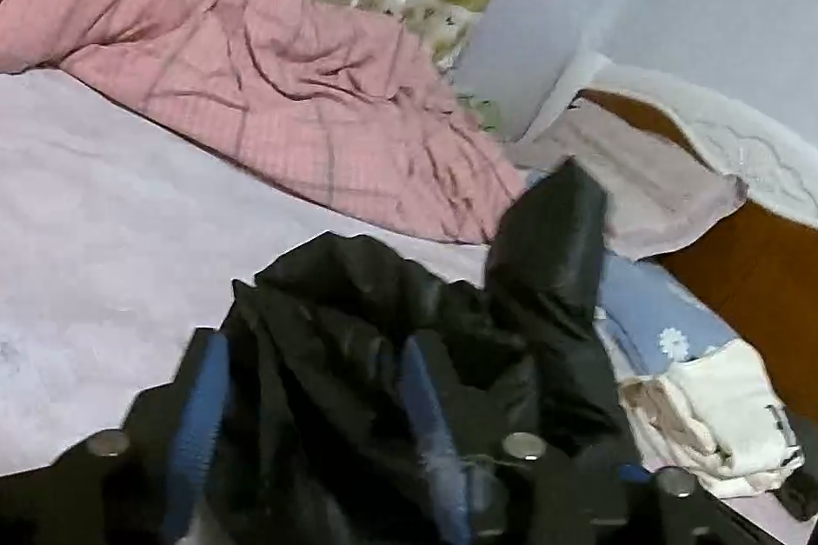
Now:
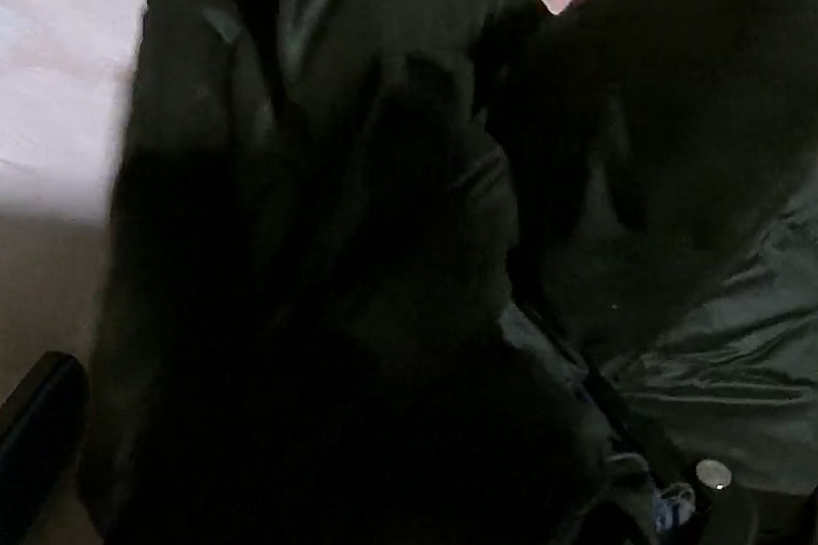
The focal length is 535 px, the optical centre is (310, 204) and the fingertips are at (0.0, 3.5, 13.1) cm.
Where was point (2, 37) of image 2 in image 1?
[68, 366]
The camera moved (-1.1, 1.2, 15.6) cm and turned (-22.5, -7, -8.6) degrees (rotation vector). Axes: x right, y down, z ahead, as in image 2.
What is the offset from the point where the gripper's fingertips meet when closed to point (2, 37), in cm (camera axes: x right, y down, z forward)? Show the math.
Same point in image 1: (68, 366)
Lens distortion: large, but it mostly cancels out here
With the camera's turn undone = (68, 366) rotated by (22.5, 7, 8.6) degrees = (144, 119)
Shift in x = 144 - 2 = 142 px
Pixels from centre = 144 - 310 = -166 px
Depth = (focal length * move right - pixels from centre * move ahead) / shift = (535 * (-1.1) - (-166) * 15.6) / 142 = (-588.5 - (-2589.6)) / 142 = 2001.1 / 142 = 14.1 cm
Right of the camera ≈ -9.6 cm
Down from the camera ≈ -5.2 cm
Offset = (right, down, depth) - fingertips = (-9.6, -5.2, 14.1) - (0.0, 3.5, 13.1) = (-9.6, -8.7, 1.0) cm
Is that point where the fingertips would close? no
